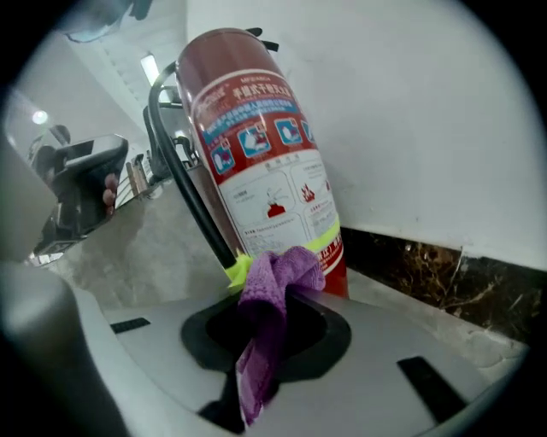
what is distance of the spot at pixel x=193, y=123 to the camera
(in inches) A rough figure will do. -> roughly 4 in
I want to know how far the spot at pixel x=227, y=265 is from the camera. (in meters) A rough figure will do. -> roughly 0.11 m
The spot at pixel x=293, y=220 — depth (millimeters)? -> roughly 98 mm
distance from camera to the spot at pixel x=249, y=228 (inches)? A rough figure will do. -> roughly 4 in
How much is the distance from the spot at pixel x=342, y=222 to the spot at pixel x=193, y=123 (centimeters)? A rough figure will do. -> roughly 26 cm
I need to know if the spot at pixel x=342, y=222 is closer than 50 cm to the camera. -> yes
